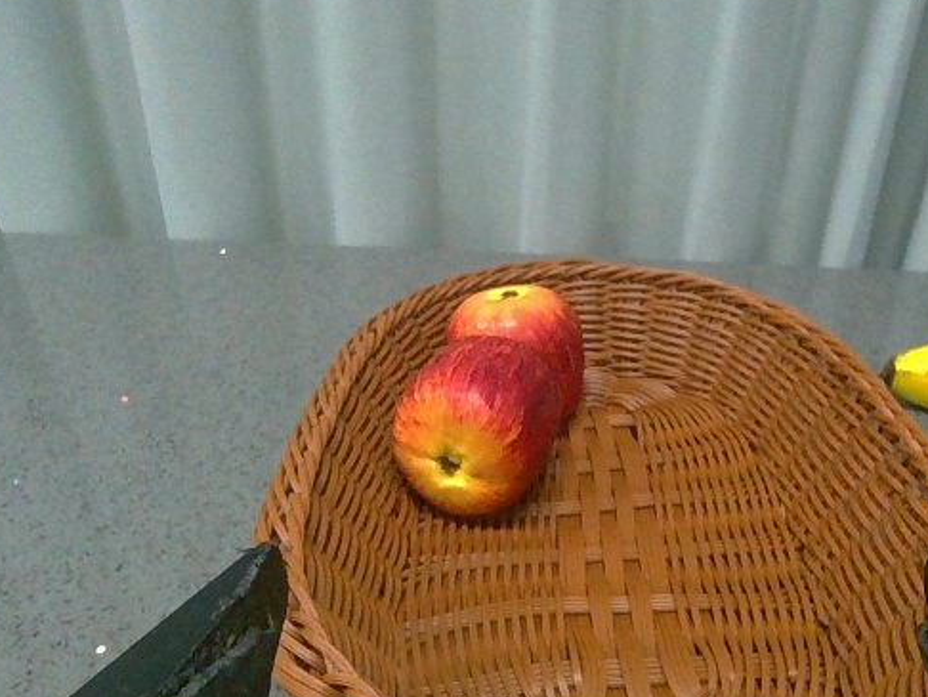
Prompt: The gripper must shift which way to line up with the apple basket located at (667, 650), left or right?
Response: right

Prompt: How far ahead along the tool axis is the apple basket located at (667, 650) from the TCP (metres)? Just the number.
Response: 0.109

